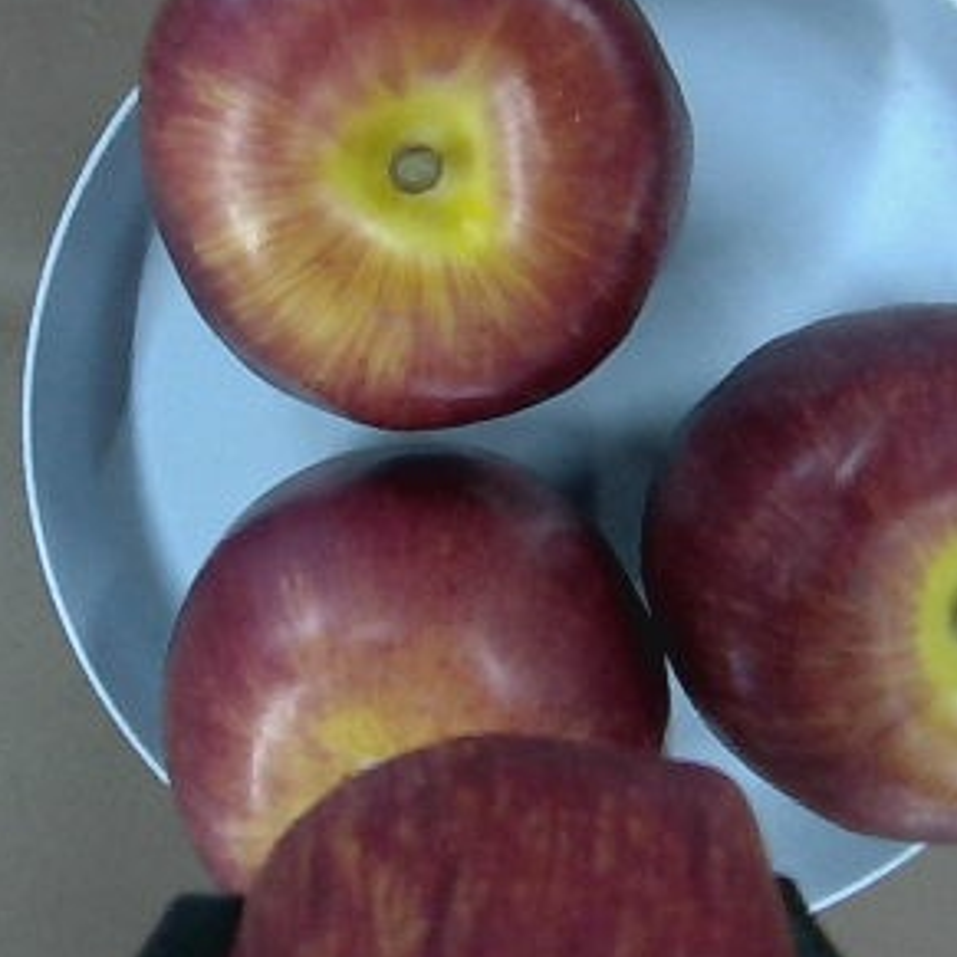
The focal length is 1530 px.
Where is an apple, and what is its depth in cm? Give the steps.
Position in the image: (412, 116)
Edge pixels: (172, 252), (653, 38)
Size in pixels = sqrt((653 - 172)^2 + (252 - 38)^2) = 526 px
Physical size ≈ 6.9 cm
Distance = focal length * physical size / size in pixels = 1530 * 6.9 / 526 = 20.1 cm
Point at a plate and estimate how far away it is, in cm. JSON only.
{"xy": [889, 156], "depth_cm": 25.6}
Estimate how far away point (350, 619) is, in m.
0.21
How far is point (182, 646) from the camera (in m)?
0.23
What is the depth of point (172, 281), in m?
0.26
